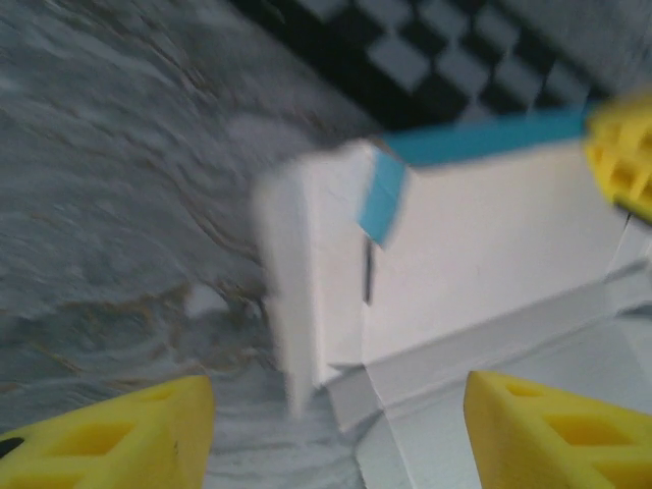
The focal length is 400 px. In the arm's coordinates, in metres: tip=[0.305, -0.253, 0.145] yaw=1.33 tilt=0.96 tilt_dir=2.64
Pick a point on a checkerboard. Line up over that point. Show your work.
Checkerboard: at (444, 60)
Going straight down, the gripper lands at: (248, 422)
Error right in the picture ≈ 0.115 m
Error up in the picture ≈ 0.254 m
Picture right, in the arm's axes = (cos(yaw), sin(yaw)) = (cos(1.33), sin(1.33)) = (0.238, 0.971)
Picture up, in the arm's axes = (-sin(yaw), cos(yaw)) = (-0.971, 0.238)
Move = error right × picture right + error up × picture up = 0.115 × (0.238, 0.971) + 0.254 × (-0.971, 0.238) = (-0.219, 0.172) m
Goal = tip + move = (0.305, -0.253) + (-0.219, 0.172) = (0.086, -0.081) m
Length of the move = √((-0.219)² + 0.172²) = 0.278 m
Already lined up (within 0.02 m)? 0.278 ≥ 0.02, so no
